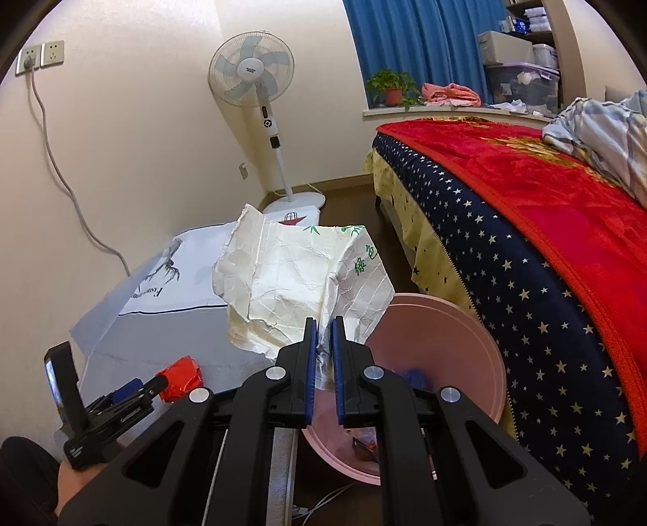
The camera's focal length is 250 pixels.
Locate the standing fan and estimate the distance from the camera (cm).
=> (x=259, y=85), 98.5 cm
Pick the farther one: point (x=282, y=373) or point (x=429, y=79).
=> point (x=429, y=79)
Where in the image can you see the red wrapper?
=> (x=182, y=374)
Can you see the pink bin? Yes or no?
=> yes
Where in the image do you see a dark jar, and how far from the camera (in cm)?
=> I can't tell, because I don't see any dark jar.
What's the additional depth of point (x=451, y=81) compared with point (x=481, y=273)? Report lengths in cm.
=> 125.2 cm
